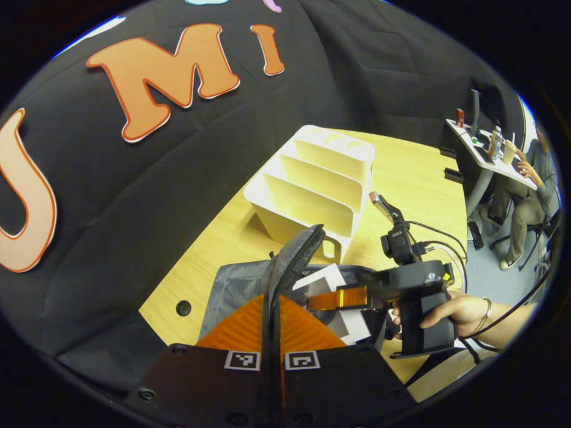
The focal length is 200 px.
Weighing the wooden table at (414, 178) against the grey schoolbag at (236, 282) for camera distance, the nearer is the grey schoolbag.
